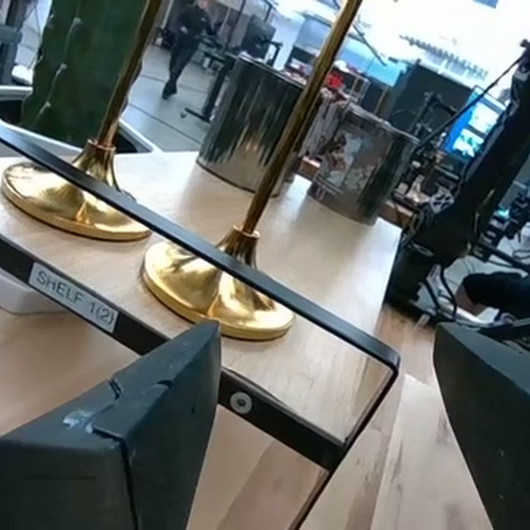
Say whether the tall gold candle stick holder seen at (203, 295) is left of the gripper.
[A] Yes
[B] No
A
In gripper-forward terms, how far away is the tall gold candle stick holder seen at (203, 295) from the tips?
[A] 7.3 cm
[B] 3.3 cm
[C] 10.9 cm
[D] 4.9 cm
A
